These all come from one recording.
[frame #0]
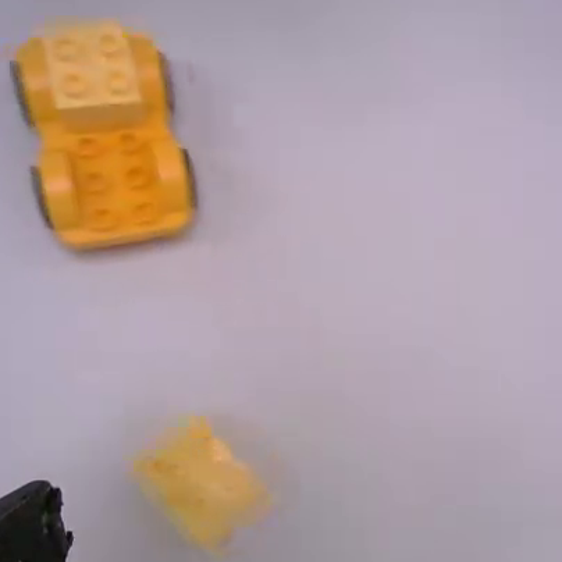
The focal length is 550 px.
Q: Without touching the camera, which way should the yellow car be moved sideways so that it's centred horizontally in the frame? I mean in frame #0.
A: right
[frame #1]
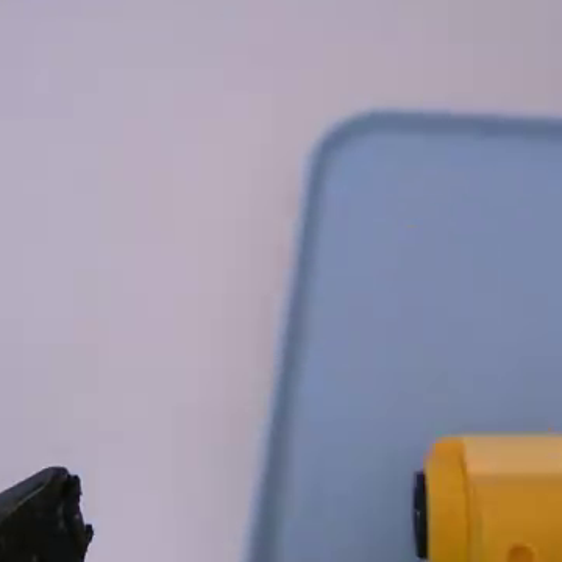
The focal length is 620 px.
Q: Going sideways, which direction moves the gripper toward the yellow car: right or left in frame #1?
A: right
